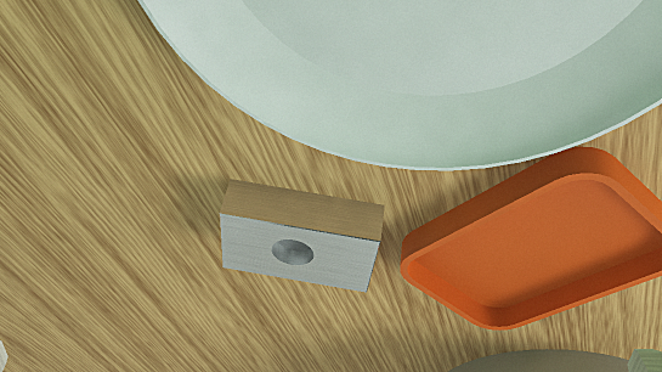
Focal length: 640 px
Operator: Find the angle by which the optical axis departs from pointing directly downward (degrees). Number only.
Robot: 48
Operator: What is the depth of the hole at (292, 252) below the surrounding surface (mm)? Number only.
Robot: 10
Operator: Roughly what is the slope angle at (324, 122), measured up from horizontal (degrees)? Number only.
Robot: 34
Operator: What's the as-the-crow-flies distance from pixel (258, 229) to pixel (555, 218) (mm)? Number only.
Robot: 148
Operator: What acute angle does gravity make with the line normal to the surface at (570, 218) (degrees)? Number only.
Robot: 0
